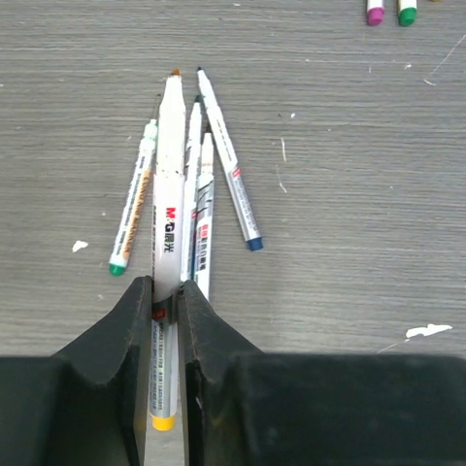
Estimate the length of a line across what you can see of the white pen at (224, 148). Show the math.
Real size: about 13.1 cm
Endpoints: (200, 68), (256, 250)
Size in pixels = sqrt((256 - 200)^2 + (250 - 68)^2) = 190 px
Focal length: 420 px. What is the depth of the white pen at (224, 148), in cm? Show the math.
Distance = focal length * real size / size in pixels = 420 * 13.1 / 190 = 29.0 cm
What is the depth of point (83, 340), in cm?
9.0
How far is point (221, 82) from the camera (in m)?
0.292
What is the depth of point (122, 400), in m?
0.068
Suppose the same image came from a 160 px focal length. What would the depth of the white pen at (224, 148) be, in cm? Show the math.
Distance = focal length * real size / size in pixels = 160 * 13.1 / 190 = 11.0 cm
